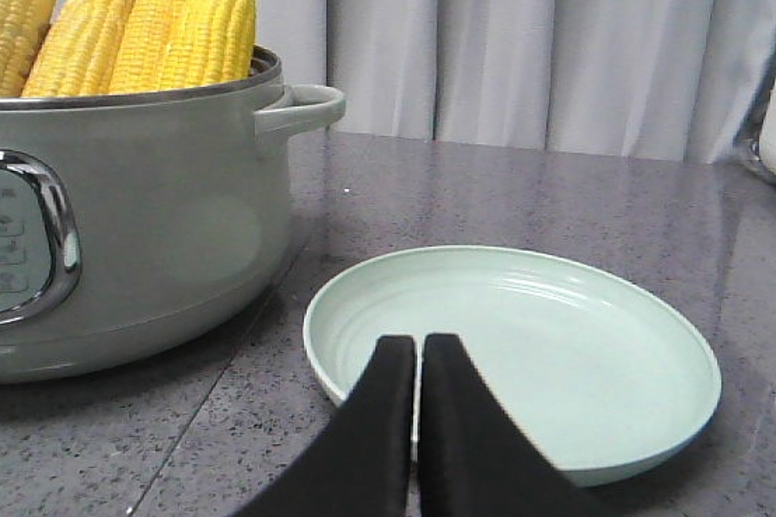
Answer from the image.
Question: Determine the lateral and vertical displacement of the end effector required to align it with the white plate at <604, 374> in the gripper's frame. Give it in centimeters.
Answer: It's 9.3 centimeters right and 12.7 centimeters down in the gripper's frame.

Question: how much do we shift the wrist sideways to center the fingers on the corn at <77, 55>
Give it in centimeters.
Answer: 19.5 centimeters left, roughly.

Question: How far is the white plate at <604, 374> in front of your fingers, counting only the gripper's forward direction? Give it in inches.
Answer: I'd say 7.5 inches.

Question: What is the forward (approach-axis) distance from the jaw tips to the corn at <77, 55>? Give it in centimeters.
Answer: 31.1 centimeters in the pointing direction.

